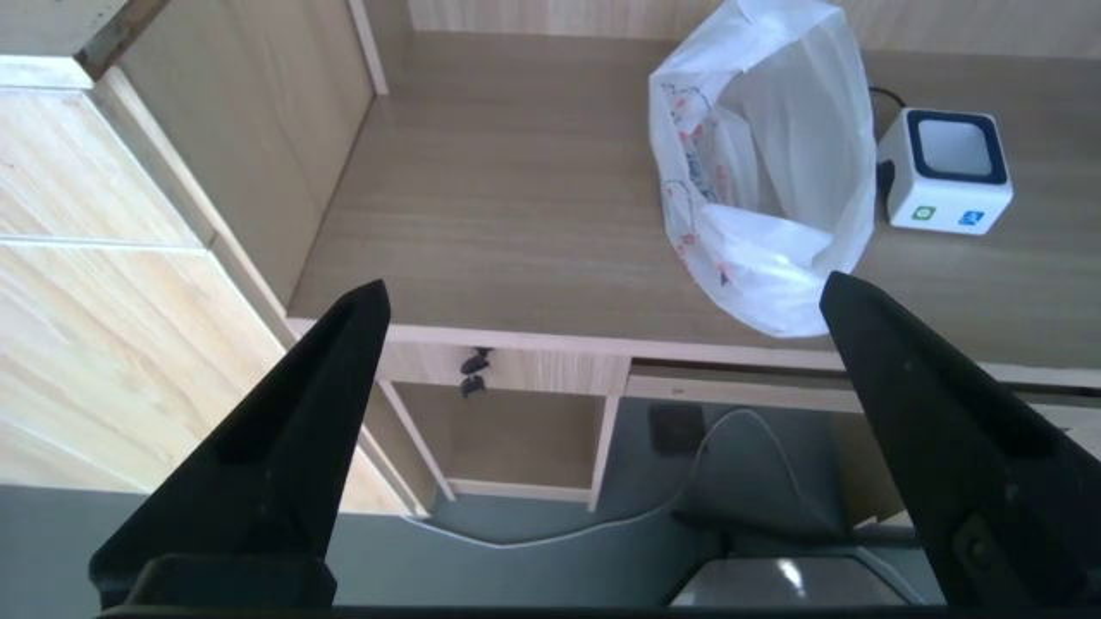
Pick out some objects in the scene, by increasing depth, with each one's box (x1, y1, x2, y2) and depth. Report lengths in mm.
1. wooden cabinet: [0, 0, 1101, 516]; 398 mm
2. white cube device: [877, 108, 1013, 236]; 551 mm
3. white plastic bag: [649, 0, 876, 337]; 615 mm

